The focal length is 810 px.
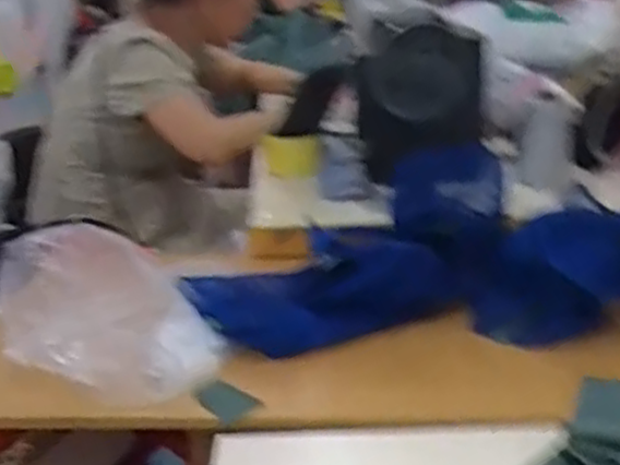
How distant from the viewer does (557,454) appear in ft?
1.743

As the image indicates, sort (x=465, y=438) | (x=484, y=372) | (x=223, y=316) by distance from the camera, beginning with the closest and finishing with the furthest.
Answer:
1. (x=465, y=438)
2. (x=484, y=372)
3. (x=223, y=316)

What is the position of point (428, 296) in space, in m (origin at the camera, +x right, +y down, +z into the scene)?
(0.104, 0.056, 0.715)

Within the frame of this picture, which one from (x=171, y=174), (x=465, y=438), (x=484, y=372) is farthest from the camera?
(x=171, y=174)

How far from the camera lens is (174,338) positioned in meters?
0.650

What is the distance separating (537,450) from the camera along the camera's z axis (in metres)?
0.539

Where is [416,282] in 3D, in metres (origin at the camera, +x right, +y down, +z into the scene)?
(0.093, 0.043, 0.710)

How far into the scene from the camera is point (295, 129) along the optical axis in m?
1.125

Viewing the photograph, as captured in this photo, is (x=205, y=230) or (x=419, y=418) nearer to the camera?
(x=419, y=418)

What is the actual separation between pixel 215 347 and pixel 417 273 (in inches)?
7.36

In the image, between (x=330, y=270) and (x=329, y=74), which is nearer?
(x=330, y=270)

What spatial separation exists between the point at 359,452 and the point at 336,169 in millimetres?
549

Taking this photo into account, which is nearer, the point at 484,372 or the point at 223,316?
the point at 484,372

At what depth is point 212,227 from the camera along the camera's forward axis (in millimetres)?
1551

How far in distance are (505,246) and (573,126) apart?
0.386 meters

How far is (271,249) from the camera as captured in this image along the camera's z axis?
0.931 m

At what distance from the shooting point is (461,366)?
0.639 metres

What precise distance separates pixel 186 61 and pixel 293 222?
20.05 inches

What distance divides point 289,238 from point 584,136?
41.3 centimetres

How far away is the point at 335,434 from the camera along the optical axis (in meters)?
0.557

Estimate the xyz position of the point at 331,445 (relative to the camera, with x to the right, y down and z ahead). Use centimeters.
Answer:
(1.4, 14.4, 54.3)

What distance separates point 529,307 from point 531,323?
0.014 meters

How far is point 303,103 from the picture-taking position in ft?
3.561
